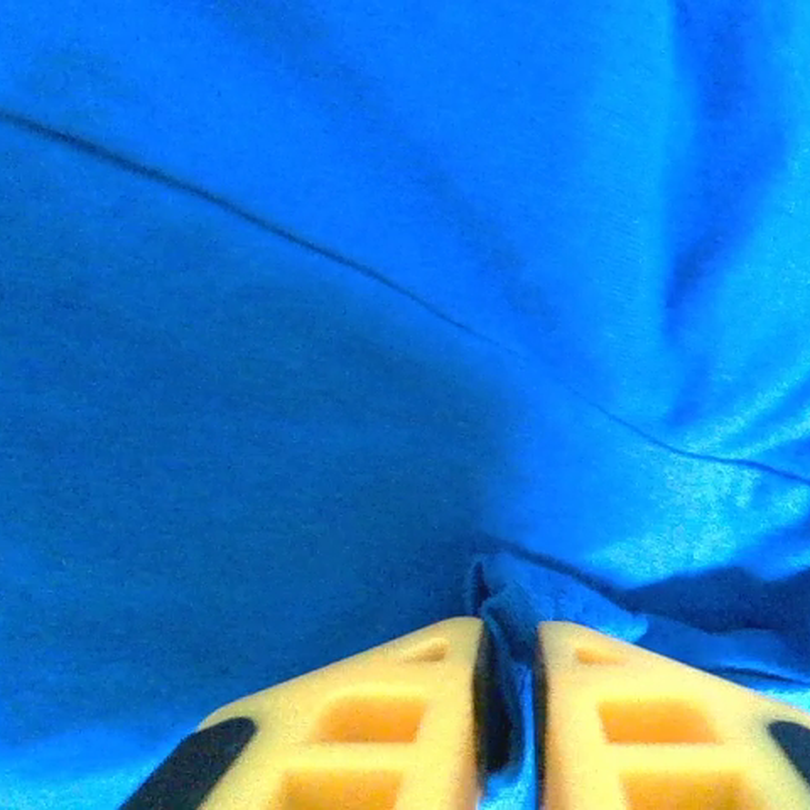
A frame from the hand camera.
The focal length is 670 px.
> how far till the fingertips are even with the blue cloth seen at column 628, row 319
2.6 centimetres
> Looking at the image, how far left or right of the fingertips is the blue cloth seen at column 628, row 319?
1.7 centimetres to the right
